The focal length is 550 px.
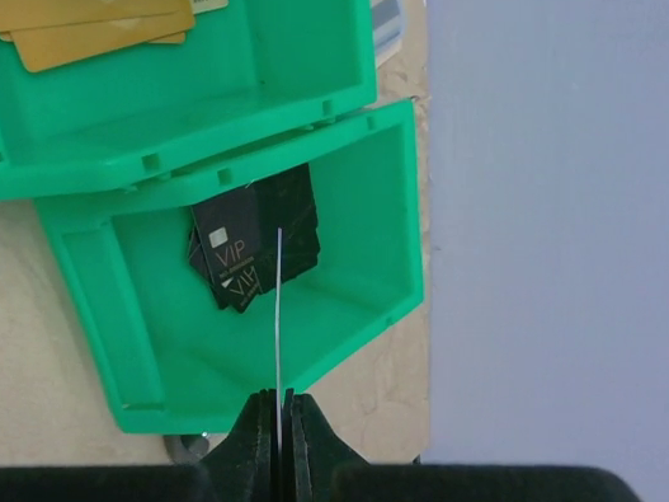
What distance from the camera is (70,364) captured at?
0.860 feet

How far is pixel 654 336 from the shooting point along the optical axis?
14.97 inches

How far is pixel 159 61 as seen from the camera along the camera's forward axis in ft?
0.860

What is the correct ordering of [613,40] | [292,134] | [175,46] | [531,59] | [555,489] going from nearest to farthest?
[555,489] → [292,134] → [175,46] → [613,40] → [531,59]

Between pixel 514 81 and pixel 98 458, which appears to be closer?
pixel 98 458

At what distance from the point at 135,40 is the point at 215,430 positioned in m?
0.184

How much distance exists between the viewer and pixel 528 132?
0.395 m

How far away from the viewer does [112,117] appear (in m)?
0.250

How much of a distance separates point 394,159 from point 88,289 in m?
0.168

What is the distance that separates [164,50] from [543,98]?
9.84 inches

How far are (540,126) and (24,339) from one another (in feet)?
1.121

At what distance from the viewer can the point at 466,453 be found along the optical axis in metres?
0.530

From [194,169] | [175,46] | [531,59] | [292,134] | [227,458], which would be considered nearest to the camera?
[227,458]

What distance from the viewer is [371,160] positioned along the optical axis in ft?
1.019

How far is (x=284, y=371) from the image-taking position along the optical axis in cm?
27.6

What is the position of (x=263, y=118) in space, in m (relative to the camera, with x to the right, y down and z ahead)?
(-0.029, -0.053, 0.223)

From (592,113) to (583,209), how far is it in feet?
0.206

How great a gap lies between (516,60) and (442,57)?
2.23 inches

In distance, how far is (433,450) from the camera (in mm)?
560

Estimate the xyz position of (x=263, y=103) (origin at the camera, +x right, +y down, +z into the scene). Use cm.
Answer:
(-3.2, -6.5, 24.5)

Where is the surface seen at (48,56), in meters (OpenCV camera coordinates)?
(-0.118, -0.080, 0.219)

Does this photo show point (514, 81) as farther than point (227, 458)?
Yes

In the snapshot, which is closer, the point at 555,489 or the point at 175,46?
the point at 555,489
